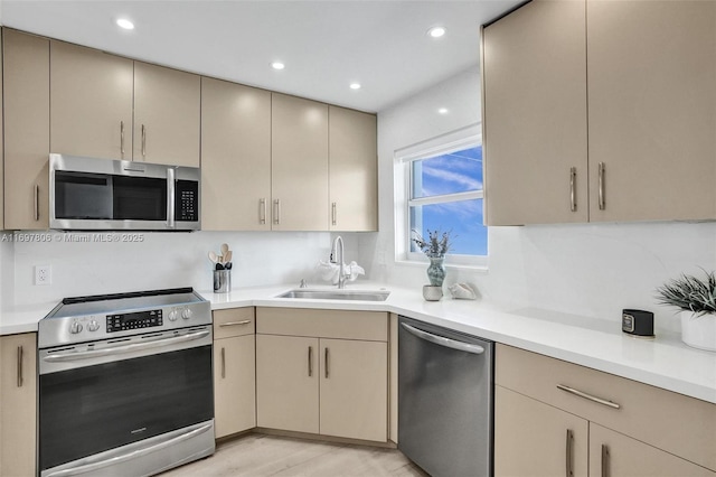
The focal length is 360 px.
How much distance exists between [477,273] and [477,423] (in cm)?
94

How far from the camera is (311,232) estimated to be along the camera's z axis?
3.13 metres

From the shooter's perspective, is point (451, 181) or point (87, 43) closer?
point (87, 43)

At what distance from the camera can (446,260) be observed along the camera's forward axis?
256cm

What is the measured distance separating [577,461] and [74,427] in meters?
2.21

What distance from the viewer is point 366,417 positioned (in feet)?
7.24

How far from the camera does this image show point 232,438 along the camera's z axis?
2322 millimetres

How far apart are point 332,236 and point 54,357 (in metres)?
2.07

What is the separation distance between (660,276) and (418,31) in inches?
62.7

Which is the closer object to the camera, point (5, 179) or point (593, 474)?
point (593, 474)

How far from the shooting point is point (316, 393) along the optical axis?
89.7 inches

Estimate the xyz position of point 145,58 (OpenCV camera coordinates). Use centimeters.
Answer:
(-128, -109, 219)

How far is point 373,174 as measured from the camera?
314 cm

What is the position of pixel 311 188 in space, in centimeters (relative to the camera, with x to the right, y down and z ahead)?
(-36, -39, 284)

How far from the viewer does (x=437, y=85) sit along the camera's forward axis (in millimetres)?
2525

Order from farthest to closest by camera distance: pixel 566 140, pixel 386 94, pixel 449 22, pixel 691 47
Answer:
pixel 386 94, pixel 449 22, pixel 566 140, pixel 691 47

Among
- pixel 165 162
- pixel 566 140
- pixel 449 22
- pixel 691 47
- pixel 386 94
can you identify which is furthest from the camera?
pixel 386 94

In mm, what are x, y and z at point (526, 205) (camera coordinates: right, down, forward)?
(773, -151, 1659)

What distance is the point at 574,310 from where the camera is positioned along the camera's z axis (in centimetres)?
179

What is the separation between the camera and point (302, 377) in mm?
2291

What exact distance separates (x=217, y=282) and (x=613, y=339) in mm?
2284

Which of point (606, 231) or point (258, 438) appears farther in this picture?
point (258, 438)

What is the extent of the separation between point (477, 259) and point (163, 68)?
7.68 ft
